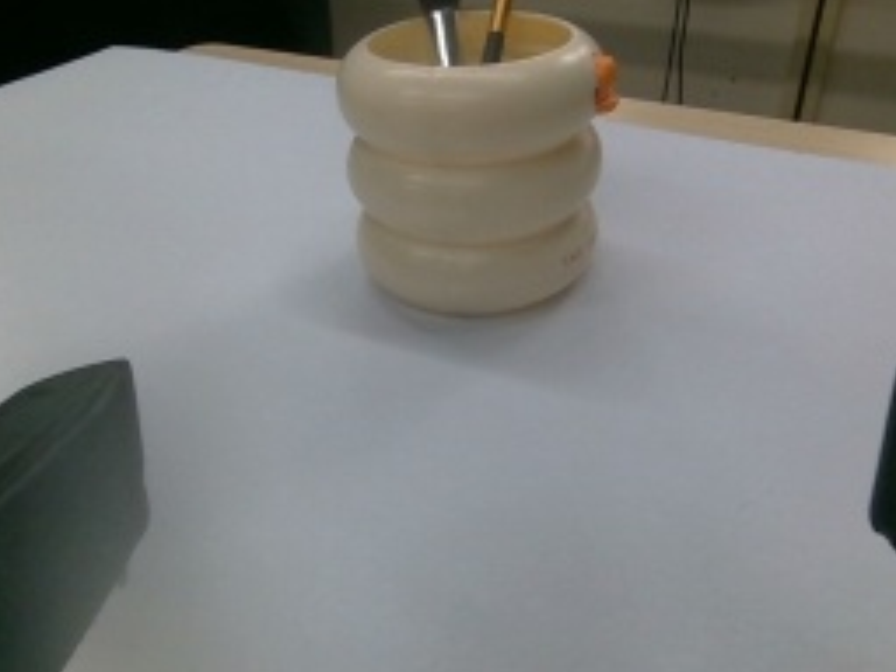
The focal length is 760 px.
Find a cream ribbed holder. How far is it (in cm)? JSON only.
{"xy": [474, 152], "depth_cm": 26.0}
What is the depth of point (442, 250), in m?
0.288
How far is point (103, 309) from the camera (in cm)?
32.8
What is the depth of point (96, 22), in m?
1.013
